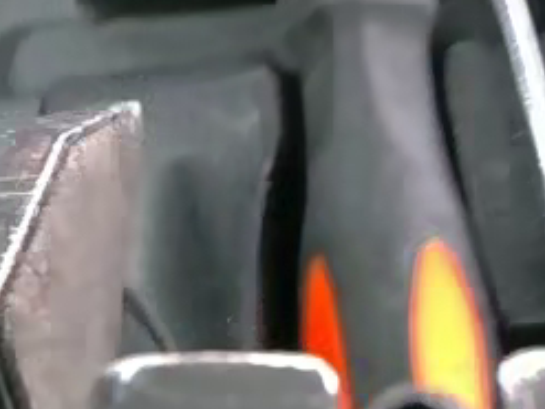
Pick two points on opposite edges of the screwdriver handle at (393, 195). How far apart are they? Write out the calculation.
True size: about 2.0 cm
Opposite edges: (305, 209), (454, 186)
Size in the image = sqrt((454 - 305)^2 + (209 - 186)^2) = 151 px
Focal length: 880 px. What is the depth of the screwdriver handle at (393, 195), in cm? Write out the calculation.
Depth = focal length * true size / size in the image = 880 * 2.0 / 151 = 11.7 cm
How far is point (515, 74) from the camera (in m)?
0.14
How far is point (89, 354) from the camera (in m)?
0.08
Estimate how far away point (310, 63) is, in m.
0.13
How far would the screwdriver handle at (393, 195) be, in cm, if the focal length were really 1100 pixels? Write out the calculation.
Depth = focal length * true size / size in the image = 1100 * 2.0 / 151 = 14.6 cm
